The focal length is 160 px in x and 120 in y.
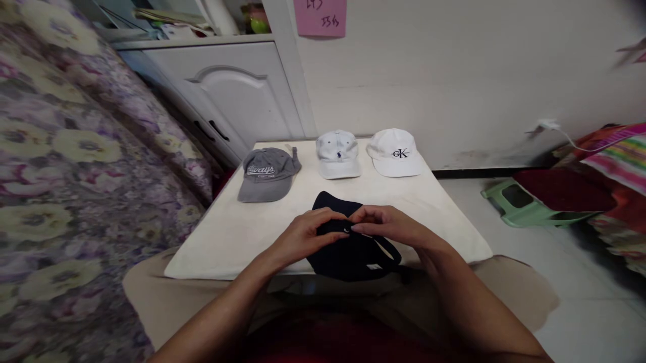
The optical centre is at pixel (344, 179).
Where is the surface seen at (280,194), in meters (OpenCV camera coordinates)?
(-0.192, 0.059, 0.494)

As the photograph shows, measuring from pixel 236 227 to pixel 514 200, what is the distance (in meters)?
1.609

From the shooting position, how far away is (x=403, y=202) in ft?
1.505

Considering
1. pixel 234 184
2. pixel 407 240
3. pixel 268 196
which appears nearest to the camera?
pixel 407 240

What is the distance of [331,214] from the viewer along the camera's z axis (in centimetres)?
25.8

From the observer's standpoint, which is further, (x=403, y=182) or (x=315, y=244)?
(x=403, y=182)

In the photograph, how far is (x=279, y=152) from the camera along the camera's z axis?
1.728 feet

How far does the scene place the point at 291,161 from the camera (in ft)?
1.781

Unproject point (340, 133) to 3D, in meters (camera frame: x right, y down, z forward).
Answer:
(-0.014, -0.213, 0.563)

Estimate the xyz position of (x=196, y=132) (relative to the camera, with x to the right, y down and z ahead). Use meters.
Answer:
(-0.699, -0.298, 0.775)

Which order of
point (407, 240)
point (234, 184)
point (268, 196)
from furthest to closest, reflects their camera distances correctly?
1. point (234, 184)
2. point (268, 196)
3. point (407, 240)

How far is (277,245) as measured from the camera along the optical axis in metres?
0.239

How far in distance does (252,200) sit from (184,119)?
0.670 metres

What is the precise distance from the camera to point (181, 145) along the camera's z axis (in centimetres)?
60.8

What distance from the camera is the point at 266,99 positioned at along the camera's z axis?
64.9 cm

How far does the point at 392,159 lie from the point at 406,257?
14.71 inches

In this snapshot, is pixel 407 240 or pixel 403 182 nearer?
pixel 407 240

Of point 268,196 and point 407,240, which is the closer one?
point 407,240

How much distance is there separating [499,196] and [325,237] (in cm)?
116.0

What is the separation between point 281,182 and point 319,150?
0.193 meters

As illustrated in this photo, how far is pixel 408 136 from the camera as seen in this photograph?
549 mm

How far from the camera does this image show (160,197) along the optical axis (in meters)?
0.533

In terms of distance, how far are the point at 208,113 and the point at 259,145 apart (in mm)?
270
